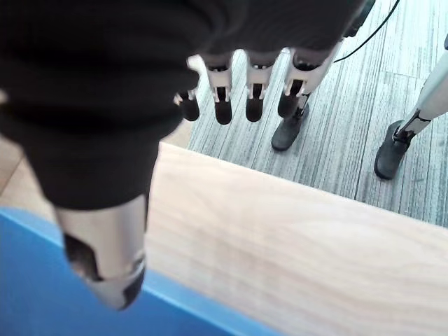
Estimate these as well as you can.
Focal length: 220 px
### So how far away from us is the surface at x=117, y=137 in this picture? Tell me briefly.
I'd estimate 5.6 cm.

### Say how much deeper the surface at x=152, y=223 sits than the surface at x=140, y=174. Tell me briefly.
Something like 16.4 cm.

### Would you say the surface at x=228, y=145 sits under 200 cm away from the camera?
yes

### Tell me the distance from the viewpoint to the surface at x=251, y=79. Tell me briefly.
The depth is 15.6 cm.

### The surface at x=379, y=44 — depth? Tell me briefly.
I'd estimate 101.3 cm.

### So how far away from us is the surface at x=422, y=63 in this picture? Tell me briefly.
95.7 cm from the camera.

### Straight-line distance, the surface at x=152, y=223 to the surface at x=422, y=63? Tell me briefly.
I'd say 133.5 cm.

